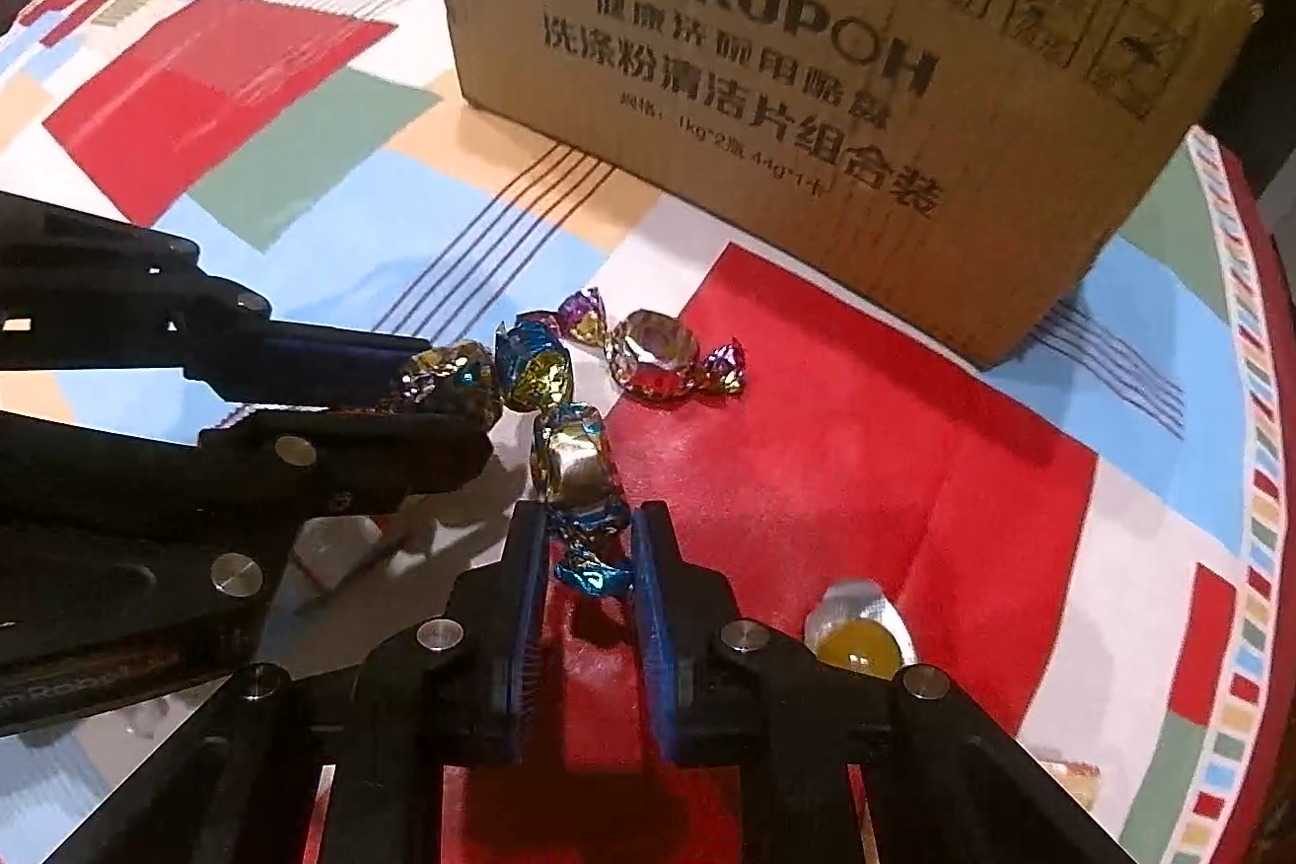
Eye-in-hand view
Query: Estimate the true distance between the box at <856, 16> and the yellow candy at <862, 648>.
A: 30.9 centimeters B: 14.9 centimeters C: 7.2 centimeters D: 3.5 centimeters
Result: B
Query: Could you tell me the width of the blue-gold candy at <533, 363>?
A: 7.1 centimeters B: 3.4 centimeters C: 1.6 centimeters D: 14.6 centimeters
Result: C
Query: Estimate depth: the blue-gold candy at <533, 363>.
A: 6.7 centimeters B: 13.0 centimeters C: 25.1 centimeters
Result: B
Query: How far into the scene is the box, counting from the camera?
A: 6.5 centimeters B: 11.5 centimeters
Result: B
